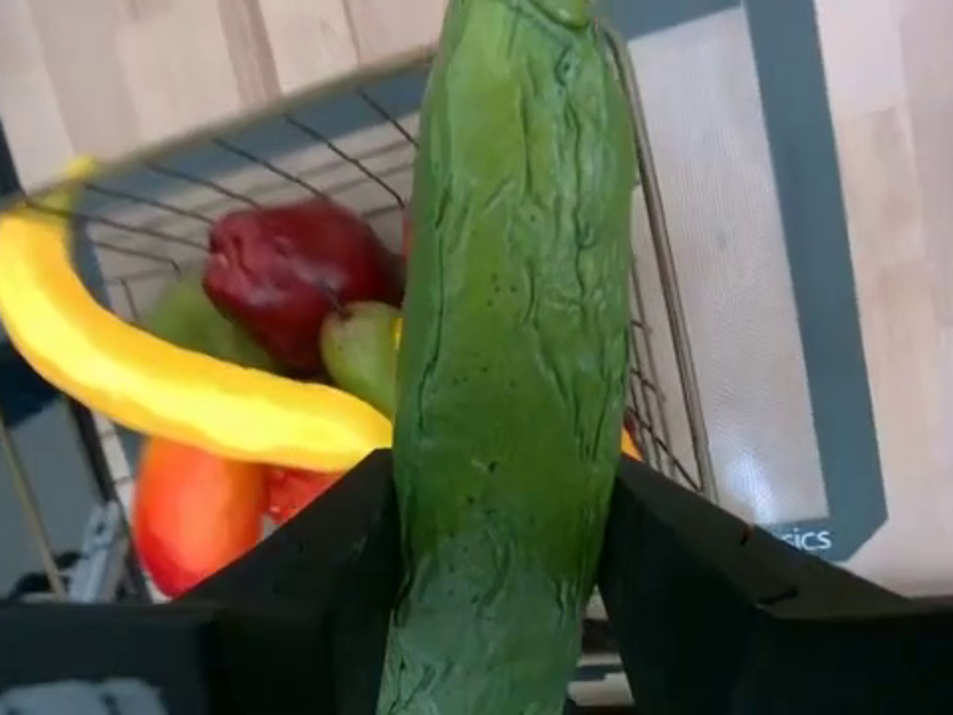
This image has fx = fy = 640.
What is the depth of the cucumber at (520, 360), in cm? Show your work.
Physical size ~ 3.0 cm
Opposite edges: (402, 351), (626, 368)
Size in the image = sqrt((626 - 402)**2 + (368 - 351)**2) = 225 px
Depth = focal length * physical size / size in the image = 640 * 3.0 / 225 = 8.5 cm
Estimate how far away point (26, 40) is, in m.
0.372
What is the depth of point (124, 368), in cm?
23.4
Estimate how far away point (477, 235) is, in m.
0.080
